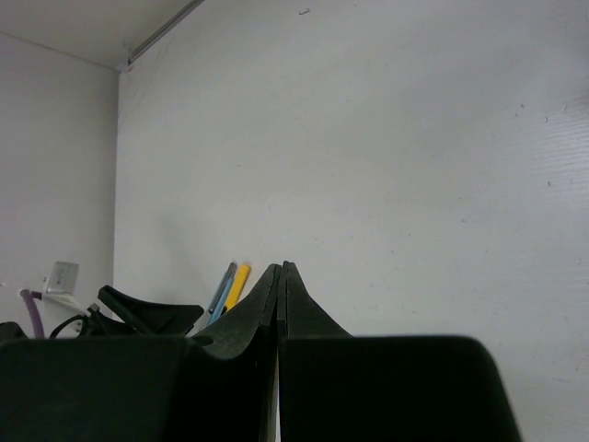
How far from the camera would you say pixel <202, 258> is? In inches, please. 20.0 in.
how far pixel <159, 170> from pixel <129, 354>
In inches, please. 24.6 in.
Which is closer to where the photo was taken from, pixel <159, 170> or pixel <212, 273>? Pixel <212, 273>.
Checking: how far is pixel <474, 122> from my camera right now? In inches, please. 10.8 in.
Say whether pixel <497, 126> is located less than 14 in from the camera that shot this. Yep.
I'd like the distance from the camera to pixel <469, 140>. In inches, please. 10.9 in.
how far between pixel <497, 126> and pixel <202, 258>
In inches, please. 15.3 in.
